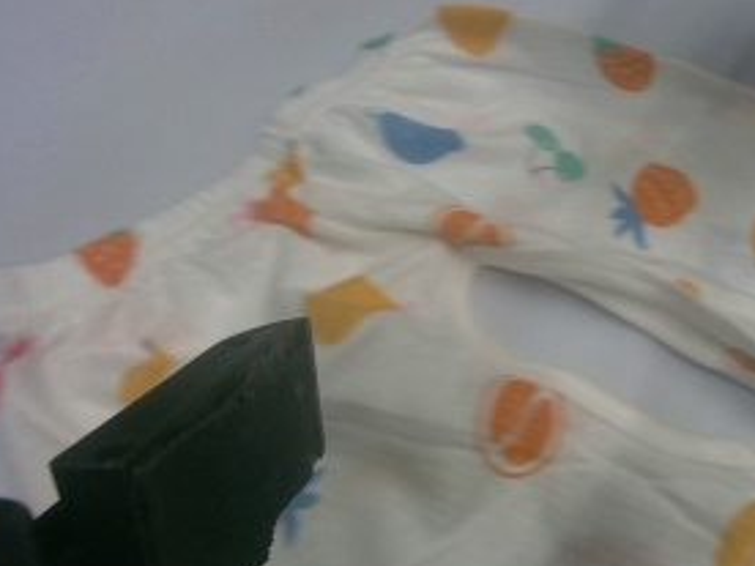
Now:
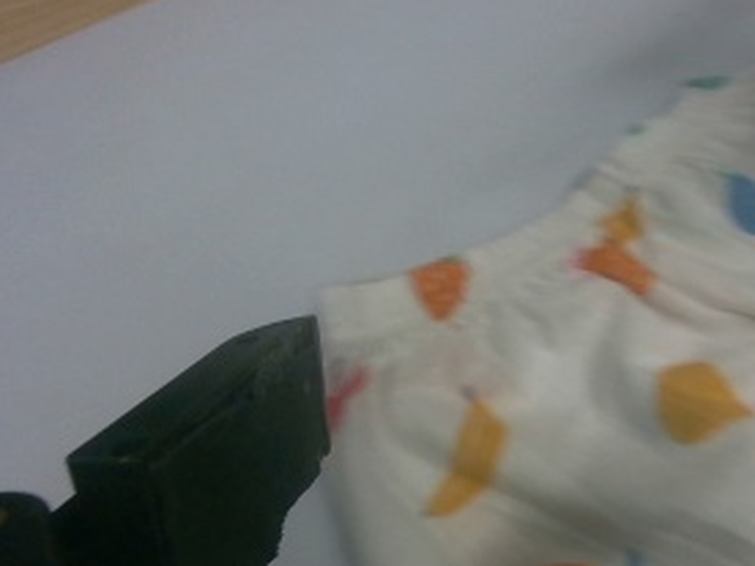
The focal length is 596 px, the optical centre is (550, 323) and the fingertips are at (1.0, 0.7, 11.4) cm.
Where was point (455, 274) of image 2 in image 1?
[125, 245]
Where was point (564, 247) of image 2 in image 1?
[234, 203]
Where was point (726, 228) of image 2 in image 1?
[385, 161]
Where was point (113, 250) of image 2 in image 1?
out of view
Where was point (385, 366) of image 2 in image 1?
[57, 335]
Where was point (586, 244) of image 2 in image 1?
[255, 197]
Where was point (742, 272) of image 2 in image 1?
[390, 194]
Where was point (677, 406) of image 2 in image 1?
[329, 315]
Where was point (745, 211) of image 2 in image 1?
[400, 144]
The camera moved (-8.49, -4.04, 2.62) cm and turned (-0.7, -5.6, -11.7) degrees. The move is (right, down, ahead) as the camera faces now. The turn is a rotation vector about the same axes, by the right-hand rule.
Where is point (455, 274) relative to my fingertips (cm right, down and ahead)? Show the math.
Match in image 1: (125, 245)
Lens distortion: small
Without the rotation = (125, 245) rotated by (0.7, 5.6, 11.7) degrees = (229, 168)
Parallax in x = 229 − 455 = -226 px
Pixels from centre = 229 − 550 = -321 px
Depth = (focal length × move right − pixels from centre × move ahead) ÷ parallax = (596 × (-8.49) − (-321) × 2.62) ÷ (-226) = (-5060.04 − (-841.02)) ÷ (-226) = -4219.02 ÷ (-226) = 18.7 cm
Right of the camera = (x − centre x) × depth ÷ focal length = (455 − 550) × 18.7 ÷ 596 = -3.0 cm
Down from the camera = (y − centre y) × depth ÷ focal length = (274 − 323) × 18.7 ÷ 596 = -1.5 cm
Offset = (right, down, depth) − fingertips = (-3.0, -1.5, 18.7) − (1.0, 0.7, 11.4) = (-4.0, -2.2, 7.3) cm
If I closed now, would that point be between the fingertips? no
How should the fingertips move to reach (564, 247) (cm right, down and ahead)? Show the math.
Match in image 1: (234, 203)
Lens distortion: small
Without the rotation = (234, 203) rotated by (0.7, 5.6, 11.7) degrees = (334, 147)
Parallax in x = 334 − 564 = -230 px
Pixels from centre = 334 − 550 = -216 px
Depth = (focal length × move right − pixels from centre × move ahead) ÷ parallax = (596 × (-8.49) − (-216) × 2.62) ÷ (-230) = (-5060.04 − (-565.92)) ÷ (-230) = -4494.12 ÷ (-230) = 19.5 cm
Right of the camera = (x − centre x) × depth ÷ focal length = (564 − 550) × 19.5 ÷ 596 = 0.5 cm
Down from the camera = (y − centre y) × depth ÷ focal length = (247 − 323) × 19.5 ÷ 596 = -2.5 cm
Offset = (right, down, depth) − fingertips = (0.5, -2.5, 19.5) − (1.0, 0.7, 11.4) = (-0.5, -3.2, 8.1) cm
If I closed now, would that point be between the fingertips? no
